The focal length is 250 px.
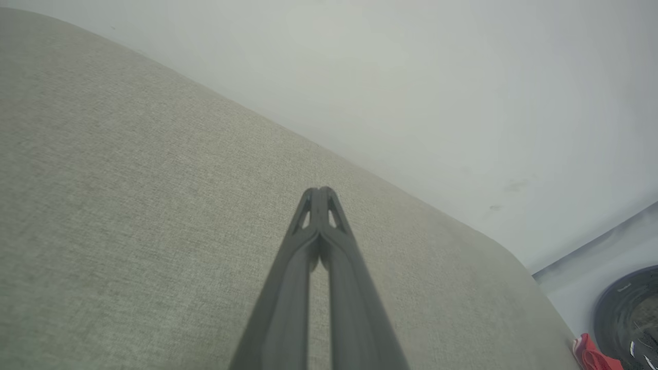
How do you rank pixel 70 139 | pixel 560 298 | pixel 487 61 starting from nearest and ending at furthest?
pixel 70 139 → pixel 487 61 → pixel 560 298

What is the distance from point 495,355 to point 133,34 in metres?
0.818

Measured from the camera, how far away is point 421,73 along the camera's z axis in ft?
1.867

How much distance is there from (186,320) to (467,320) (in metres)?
0.297

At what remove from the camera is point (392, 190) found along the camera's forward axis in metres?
0.452

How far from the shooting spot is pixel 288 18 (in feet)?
1.644

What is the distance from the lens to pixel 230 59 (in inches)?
21.40

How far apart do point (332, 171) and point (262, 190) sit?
141 mm

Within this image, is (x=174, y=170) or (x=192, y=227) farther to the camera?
(x=174, y=170)

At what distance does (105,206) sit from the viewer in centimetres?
17.1

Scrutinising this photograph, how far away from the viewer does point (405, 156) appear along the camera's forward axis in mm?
695

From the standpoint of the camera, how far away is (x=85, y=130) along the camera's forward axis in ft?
0.674

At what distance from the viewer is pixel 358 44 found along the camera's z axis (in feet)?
1.743

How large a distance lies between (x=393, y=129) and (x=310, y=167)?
0.364 metres

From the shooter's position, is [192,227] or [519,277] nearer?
[192,227]

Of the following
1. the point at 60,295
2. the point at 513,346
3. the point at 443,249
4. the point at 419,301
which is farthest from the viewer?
the point at 443,249

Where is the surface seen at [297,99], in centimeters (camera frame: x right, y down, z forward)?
(-7.6, -18.1, 59.6)

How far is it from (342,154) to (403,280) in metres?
0.440

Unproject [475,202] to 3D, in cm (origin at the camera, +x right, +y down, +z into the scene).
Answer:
(46.9, 8.3, 80.7)

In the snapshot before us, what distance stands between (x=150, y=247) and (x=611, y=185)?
1.202 meters

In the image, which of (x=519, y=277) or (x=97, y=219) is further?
(x=519, y=277)

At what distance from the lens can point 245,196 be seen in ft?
0.808

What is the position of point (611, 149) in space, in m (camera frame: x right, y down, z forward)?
(0.826, -0.080, 0.700)
